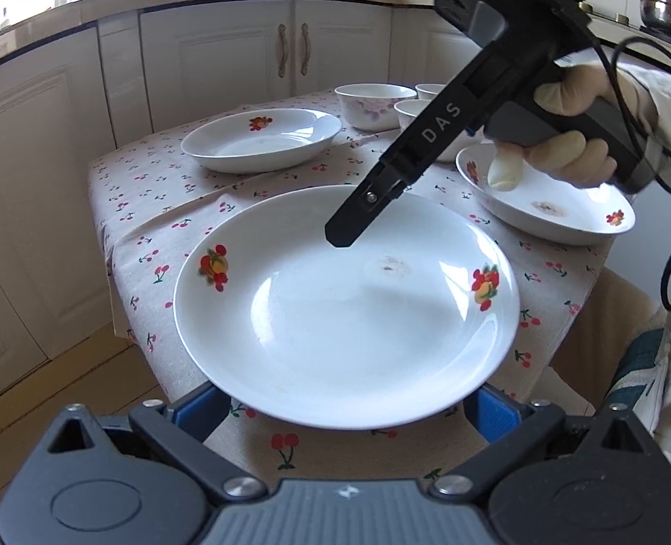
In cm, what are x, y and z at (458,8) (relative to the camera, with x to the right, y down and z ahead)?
(7.1, -16.1, 16.4)

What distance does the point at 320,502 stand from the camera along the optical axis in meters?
0.055

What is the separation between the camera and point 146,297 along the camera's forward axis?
0.717ft

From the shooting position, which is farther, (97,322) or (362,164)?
(97,322)

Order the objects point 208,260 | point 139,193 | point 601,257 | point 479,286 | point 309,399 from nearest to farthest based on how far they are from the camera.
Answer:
1. point 309,399
2. point 479,286
3. point 208,260
4. point 601,257
5. point 139,193

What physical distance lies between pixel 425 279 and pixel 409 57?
3.344ft

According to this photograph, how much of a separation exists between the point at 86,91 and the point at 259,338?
67.8 cm

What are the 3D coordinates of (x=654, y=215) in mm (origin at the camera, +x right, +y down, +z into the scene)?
(772, -156, 609)

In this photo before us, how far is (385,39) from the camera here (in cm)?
95.1

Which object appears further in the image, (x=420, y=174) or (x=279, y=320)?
(x=279, y=320)

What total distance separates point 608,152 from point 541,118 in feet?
0.161

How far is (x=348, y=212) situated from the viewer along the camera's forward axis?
0.567 feet

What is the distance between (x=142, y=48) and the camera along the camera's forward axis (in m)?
0.543

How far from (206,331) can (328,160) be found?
0.863ft

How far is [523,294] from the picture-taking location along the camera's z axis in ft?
0.692

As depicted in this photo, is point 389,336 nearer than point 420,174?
No

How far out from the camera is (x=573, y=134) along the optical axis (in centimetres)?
14.9

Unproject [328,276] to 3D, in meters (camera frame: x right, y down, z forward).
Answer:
(-0.004, 0.002, 0.222)

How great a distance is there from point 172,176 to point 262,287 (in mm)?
235

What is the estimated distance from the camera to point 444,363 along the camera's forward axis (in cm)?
16.0

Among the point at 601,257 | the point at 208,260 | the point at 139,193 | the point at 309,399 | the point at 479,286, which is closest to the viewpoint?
the point at 309,399

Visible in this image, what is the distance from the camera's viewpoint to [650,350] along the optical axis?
193 millimetres

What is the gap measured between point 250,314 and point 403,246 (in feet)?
0.353
